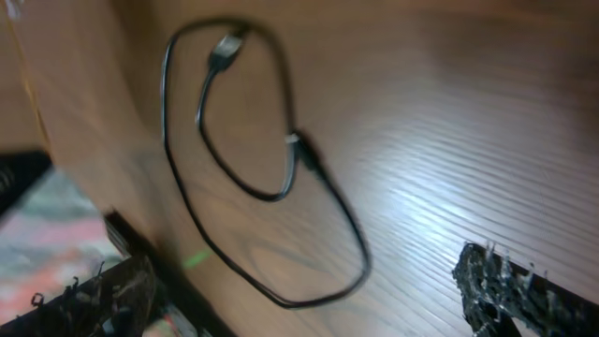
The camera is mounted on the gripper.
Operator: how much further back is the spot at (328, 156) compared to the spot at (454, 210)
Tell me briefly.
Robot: Roughly 4.1 cm farther from the camera.
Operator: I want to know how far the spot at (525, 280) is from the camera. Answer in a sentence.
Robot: The spot at (525, 280) sits about 6.8 cm away.
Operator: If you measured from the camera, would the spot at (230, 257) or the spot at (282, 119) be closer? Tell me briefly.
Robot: Closer: the spot at (282, 119)
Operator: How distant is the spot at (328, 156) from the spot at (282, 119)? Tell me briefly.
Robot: Roughly 4.2 cm.
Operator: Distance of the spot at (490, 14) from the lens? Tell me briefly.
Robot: About 11.7 cm.
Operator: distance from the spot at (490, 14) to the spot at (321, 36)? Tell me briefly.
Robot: Best guess: 8.1 cm.
